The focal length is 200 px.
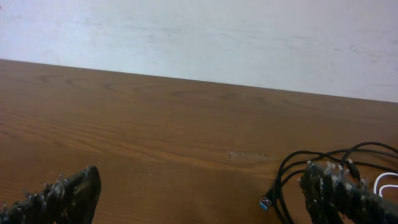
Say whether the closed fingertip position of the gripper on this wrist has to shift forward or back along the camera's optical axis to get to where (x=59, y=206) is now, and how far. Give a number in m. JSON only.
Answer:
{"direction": "back", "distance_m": 0.024}

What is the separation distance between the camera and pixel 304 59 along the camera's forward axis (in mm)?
554

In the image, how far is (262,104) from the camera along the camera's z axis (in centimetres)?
51.7

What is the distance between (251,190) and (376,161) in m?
0.25

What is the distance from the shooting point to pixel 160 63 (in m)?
0.62

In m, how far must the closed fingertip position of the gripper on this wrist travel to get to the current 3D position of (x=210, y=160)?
0.25

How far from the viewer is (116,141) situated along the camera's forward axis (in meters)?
0.36

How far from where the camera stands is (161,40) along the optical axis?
58.4 centimetres

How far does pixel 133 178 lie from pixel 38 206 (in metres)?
0.25

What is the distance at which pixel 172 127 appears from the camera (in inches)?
16.20

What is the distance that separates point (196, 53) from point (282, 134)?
329 mm

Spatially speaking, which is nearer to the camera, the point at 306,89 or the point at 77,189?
the point at 77,189

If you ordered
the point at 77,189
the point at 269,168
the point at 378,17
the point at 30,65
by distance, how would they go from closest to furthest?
1. the point at 77,189
2. the point at 269,168
3. the point at 378,17
4. the point at 30,65

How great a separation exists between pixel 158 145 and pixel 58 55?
0.54m

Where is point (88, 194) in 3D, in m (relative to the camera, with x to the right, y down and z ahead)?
(-0.047, 0.037, 0.087)

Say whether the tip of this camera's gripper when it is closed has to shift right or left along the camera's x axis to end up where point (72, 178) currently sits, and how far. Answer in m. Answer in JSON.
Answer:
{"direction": "left", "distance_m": 0.051}

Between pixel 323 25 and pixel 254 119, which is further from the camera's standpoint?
pixel 323 25

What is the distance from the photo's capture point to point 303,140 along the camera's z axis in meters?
0.40

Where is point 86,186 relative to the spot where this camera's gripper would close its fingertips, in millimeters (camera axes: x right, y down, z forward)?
(-47, -2, -9)

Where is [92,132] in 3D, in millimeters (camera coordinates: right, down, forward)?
(-200, 40, 384)

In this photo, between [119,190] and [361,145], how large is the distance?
450 millimetres

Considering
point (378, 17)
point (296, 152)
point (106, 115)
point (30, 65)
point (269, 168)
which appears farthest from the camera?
point (30, 65)

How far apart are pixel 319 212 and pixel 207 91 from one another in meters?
0.49

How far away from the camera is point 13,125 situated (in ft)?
1.28

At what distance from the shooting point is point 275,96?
1.826ft

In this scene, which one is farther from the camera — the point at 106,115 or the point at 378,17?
the point at 378,17

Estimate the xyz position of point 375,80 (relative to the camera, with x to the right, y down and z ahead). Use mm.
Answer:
(495, -87, 555)
